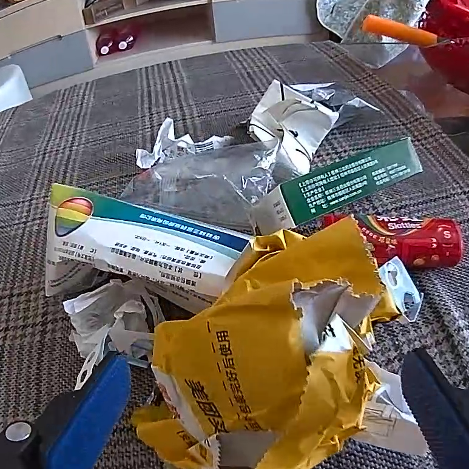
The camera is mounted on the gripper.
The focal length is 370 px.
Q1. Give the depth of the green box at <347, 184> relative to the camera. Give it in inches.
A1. Its depth is about 7.8 inches.

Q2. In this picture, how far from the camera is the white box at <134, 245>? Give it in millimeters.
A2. It's 172 millimeters away.

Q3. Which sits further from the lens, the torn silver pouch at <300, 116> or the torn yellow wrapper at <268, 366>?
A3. The torn silver pouch is more distant.

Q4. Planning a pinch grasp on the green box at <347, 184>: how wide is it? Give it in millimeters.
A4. 25 millimeters or so.

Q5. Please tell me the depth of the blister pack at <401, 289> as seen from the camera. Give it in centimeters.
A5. Roughly 19.1 centimeters from the viewpoint.

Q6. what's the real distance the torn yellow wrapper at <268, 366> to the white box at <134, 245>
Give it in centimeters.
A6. Approximately 9.8 centimeters.

